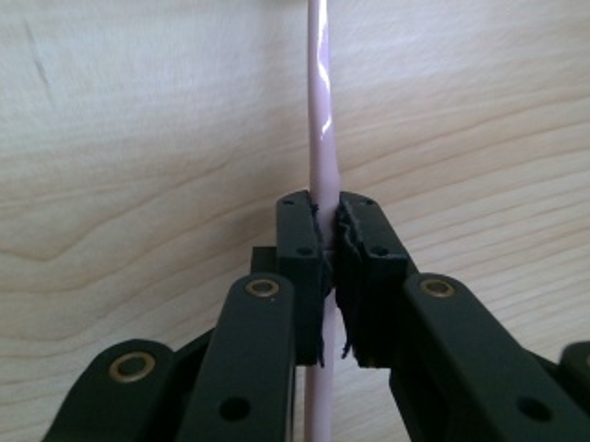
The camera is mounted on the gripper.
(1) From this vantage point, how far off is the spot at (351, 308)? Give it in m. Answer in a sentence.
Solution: Looking through the camera, the spot at (351, 308) is about 0.086 m away.
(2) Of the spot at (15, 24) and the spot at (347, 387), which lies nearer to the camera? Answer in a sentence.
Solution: Of the spot at (347, 387) and the spot at (15, 24), the one nearer the lens is the spot at (15, 24).
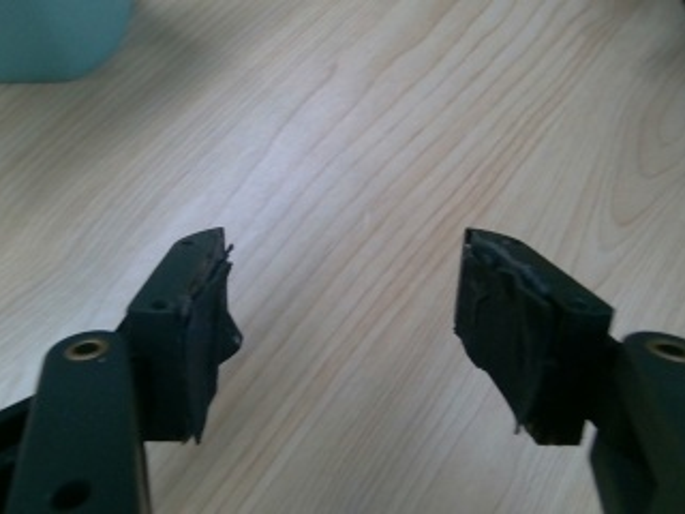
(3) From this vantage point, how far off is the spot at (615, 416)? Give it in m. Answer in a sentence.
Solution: Looking through the camera, the spot at (615, 416) is about 0.073 m away.
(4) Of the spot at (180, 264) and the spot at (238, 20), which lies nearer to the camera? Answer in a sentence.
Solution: Of the spot at (238, 20) and the spot at (180, 264), the one nearer the lens is the spot at (180, 264).
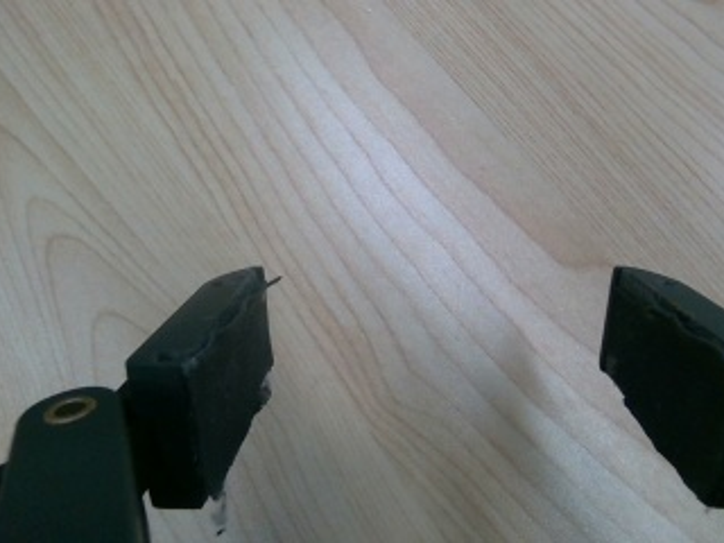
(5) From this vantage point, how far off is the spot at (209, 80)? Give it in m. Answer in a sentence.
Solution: Looking through the camera, the spot at (209, 80) is about 0.164 m away.
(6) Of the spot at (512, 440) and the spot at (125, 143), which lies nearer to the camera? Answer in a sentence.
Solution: Of the spot at (125, 143) and the spot at (512, 440), the one nearer the lens is the spot at (512, 440).
